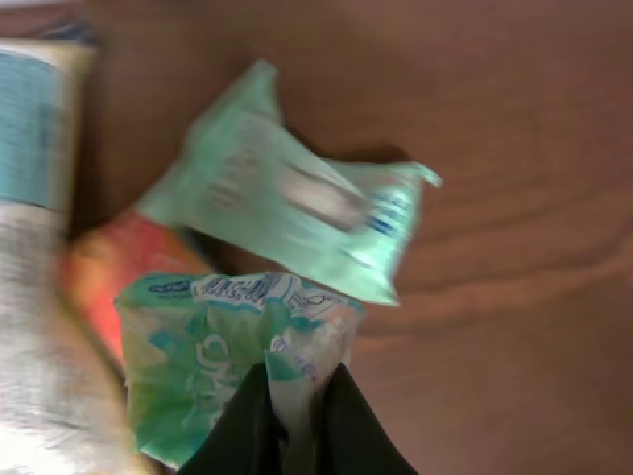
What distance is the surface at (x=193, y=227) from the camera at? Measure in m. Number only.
0.175
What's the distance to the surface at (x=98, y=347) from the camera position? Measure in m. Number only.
0.161
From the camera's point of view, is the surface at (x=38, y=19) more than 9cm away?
Yes
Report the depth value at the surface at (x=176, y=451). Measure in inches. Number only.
4.3
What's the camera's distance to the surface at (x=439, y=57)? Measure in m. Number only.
0.255
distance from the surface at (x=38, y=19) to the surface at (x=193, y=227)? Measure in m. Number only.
0.139
